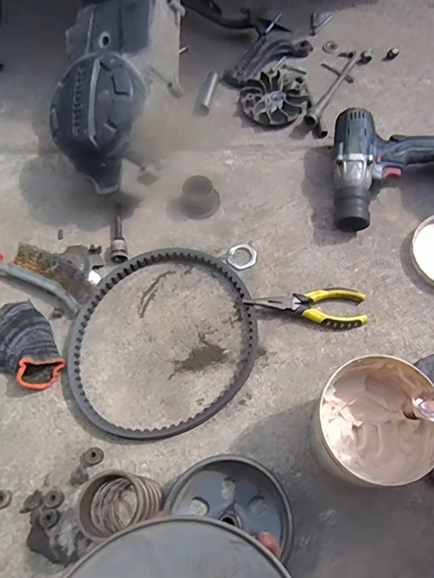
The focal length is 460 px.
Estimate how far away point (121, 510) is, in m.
0.424
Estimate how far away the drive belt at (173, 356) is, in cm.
57.7
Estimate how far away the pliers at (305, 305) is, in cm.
59.7
